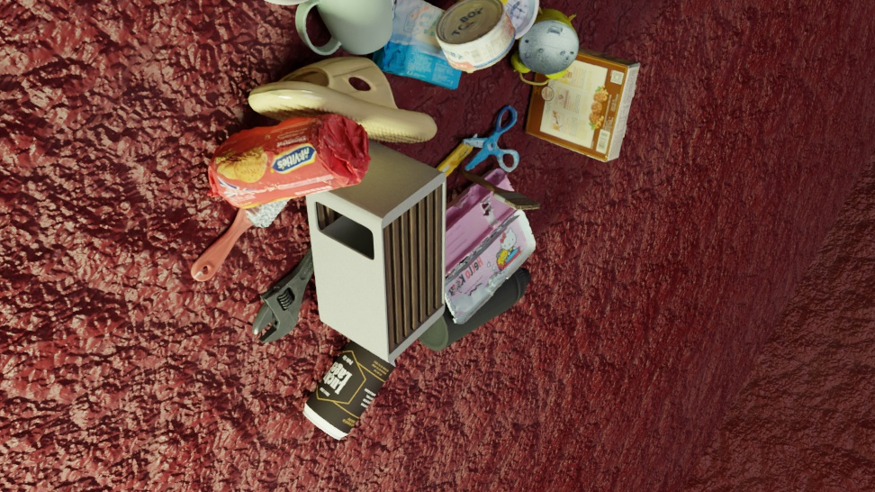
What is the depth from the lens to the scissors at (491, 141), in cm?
118.5
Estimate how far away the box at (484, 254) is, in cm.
119.0
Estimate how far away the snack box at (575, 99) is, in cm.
120.4
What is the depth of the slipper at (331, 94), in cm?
92.0
